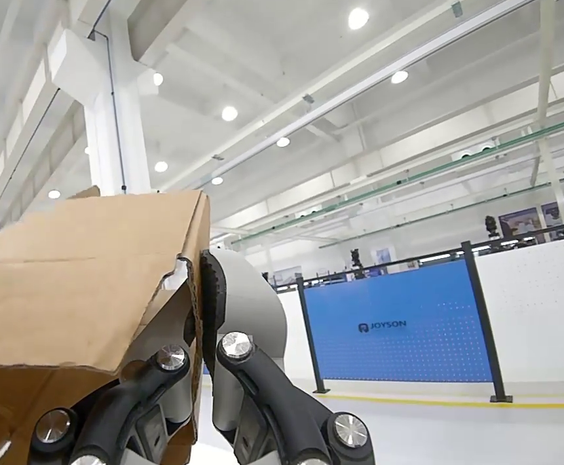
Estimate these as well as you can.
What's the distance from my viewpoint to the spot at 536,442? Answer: 1.787 metres.
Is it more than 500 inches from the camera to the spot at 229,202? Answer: No.
